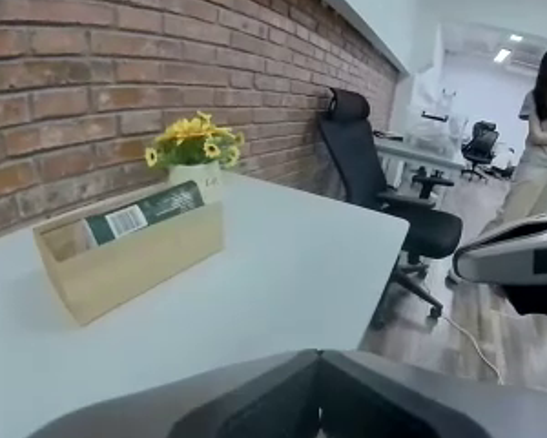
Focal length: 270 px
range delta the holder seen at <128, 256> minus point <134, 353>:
5.0 centimeters
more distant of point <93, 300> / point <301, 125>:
Point <301, 125>
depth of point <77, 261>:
25.3 centimeters
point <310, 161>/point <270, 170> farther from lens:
Point <310, 161>
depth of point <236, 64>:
80.3 centimeters
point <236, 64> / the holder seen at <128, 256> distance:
72.5 centimeters
